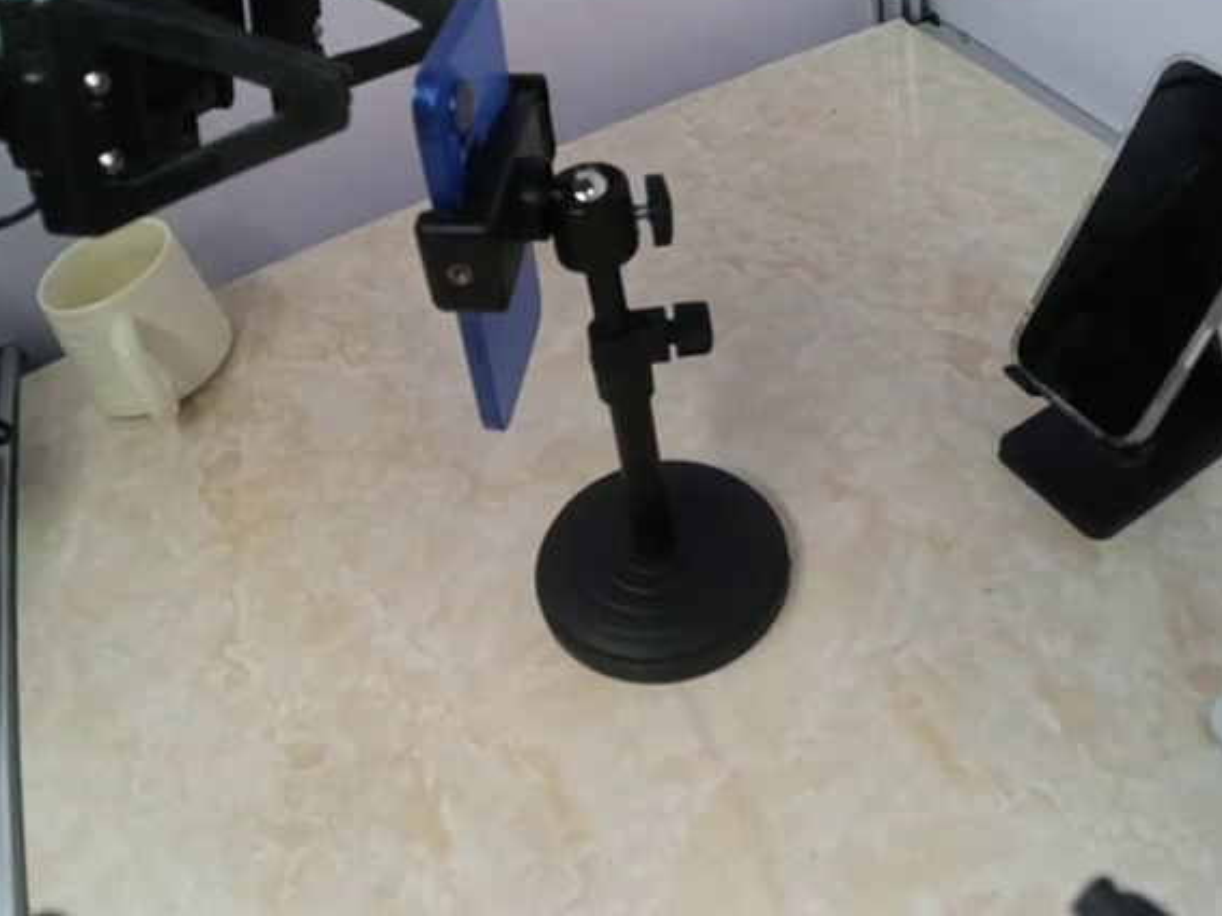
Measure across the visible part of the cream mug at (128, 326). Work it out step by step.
Actual size ≈ 9.4 cm
Endpoints: (71, 359), (206, 283)
Apparent size = √((206 - 71)² + (359 - 283)²) = 155 px
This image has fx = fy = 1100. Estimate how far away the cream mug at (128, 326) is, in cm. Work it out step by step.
Depth = focal length · actual size / apparent size = 1100 · 9.4 / 155 = 66.7 cm
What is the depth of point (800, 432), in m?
0.530
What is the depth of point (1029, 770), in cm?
38.3
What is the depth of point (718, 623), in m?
0.444
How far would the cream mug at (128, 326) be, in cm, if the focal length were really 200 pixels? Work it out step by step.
Depth = focal length · actual size / apparent size = 200 · 9.4 / 155 = 12.1 cm
